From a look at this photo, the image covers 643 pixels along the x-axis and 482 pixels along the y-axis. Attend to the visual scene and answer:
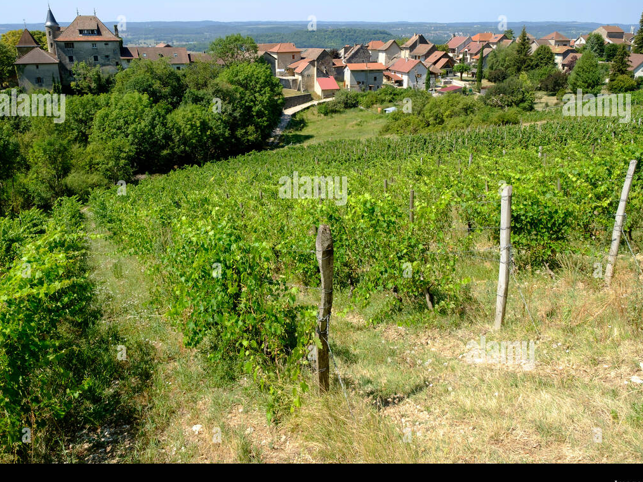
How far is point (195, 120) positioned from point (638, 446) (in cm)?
4730

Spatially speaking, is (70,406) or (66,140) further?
(66,140)

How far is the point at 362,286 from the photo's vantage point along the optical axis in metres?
7.00

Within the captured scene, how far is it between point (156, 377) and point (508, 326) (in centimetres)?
470

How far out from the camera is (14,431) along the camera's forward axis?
427cm

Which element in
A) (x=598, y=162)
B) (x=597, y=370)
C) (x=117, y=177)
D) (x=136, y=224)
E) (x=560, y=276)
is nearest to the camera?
(x=597, y=370)

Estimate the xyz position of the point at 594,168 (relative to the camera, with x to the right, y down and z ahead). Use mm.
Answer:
(5084, -1362, 8588)

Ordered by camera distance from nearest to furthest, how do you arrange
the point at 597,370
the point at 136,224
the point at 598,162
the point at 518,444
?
the point at 518,444 → the point at 597,370 → the point at 598,162 → the point at 136,224

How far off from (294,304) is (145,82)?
50639 millimetres

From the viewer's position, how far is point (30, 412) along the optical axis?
4.74 m

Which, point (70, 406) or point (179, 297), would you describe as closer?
point (70, 406)

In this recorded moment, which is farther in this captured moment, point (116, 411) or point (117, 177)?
point (117, 177)

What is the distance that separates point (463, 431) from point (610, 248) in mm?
4212

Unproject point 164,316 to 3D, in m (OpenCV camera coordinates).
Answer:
(-2.05, 0.98, 6.01)

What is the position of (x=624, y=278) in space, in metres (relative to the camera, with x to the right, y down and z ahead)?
(4.50, 0.55, 6.94)

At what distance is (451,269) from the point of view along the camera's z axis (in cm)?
695

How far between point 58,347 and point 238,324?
326 cm

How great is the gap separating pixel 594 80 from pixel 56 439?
6209 cm

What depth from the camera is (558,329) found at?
6013 mm

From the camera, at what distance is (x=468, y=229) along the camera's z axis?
9.35 metres

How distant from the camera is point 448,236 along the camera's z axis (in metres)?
9.99

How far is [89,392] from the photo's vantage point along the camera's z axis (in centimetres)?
558

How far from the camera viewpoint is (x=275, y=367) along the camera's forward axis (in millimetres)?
5438
